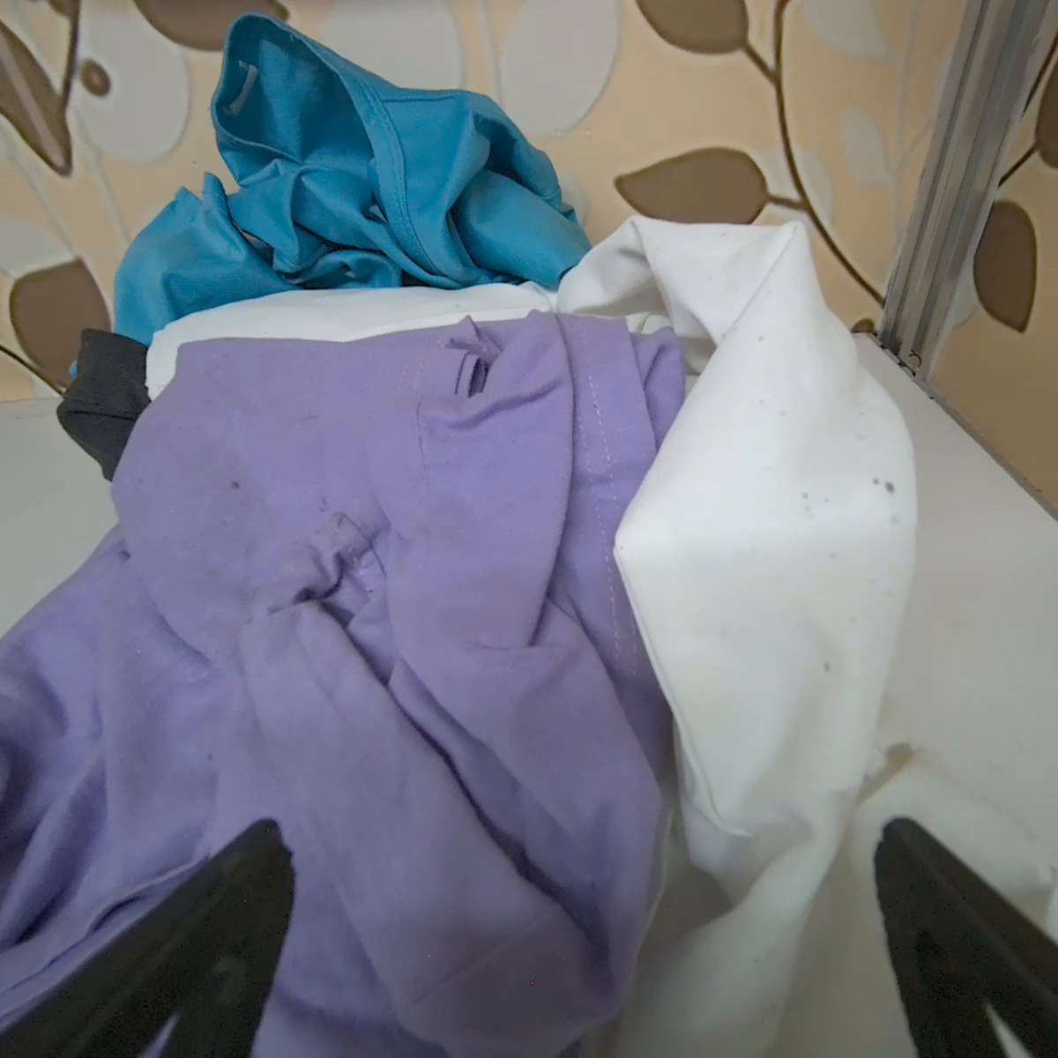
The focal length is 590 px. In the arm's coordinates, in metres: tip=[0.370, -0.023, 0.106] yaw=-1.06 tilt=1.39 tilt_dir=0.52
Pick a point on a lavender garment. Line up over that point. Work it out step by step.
Lavender garment: pixel (338, 644)
Spot straight below the gripper: (576, 958)
Error right in the picture ≈ -0.061 m
Error up in the picture ≈ 0.059 m
Picture right, in the arm's axes = (cos(yaw), sin(yaw)) = (cos(-1.06), sin(-1.06)) = (0.489, -0.872)
Picture up, in the arm's axes = (-sin(yaw), cos(yaw)) = (0.872, 0.489)
Move = error right × picture right + error up × picture up = -0.061 × (0.489, -0.872) + 0.059 × (0.872, 0.489) = (0.022, 0.082) m
Goal = tip + move = (0.370, -0.023) + (0.022, 0.082) = (0.392, 0.059) m
Length of the move = √(0.022² + 0.082²) = 0.085 m
Already lined up (within 0.02 m)? 0.085 ≥ 0.02, so no
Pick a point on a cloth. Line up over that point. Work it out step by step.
Cloth: pixel (102, 402)
Spot straight below the gripper: (576, 958)
Error right in the picture ≈ -0.211 m
Error up in the picture ≈ 0.196 m
Picture right, in the arm's axes = (cos(yaw), sin(yaw)) = (cos(-1.06), sin(-1.06)) = (0.489, -0.872)
Picture up, in the arm's axes = (-sin(yaw), cos(yaw)) = (0.872, 0.489)
Move = error right × picture right + error up × picture up = -0.211 × (0.489, -0.872) + 0.196 × (0.872, 0.489) = (0.068, 0.280) m
Goal = tip + move = (0.370, -0.023) + (0.068, 0.280) = (0.438, 0.257) m
Length of the move = √(0.068² + 0.280²) = 0.288 m
Already lined up (within 0.02 m)? 0.288 ≥ 0.02, so no
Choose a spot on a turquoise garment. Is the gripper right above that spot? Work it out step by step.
Turquoise garment: pixel (397, 185)
Spot straight below the gripper: (576, 958)
Error right in the picture ≈ -0.083 m
Error up in the picture ≈ 0.275 m
Picture right, in the arm's axes = (cos(yaw), sin(yaw)) = (cos(-1.06), sin(-1.06)) = (0.489, -0.872)
Picture up, in the arm's axes = (-sin(yaw), cos(yaw)) = (0.872, 0.489)
Move = error right × picture right + error up × picture up = -0.083 × (0.489, -0.872) + 0.275 × (0.872, 0.489) = (0.199, 0.207) m
Goal = tip + move = (0.370, -0.023) + (0.199, 0.207) = (0.569, 0.184) m
Length of the move = √(0.199² + 0.207²) = 0.287 m
Lined up (within 0.02 m)? 0.287 ≥ 0.02, so no
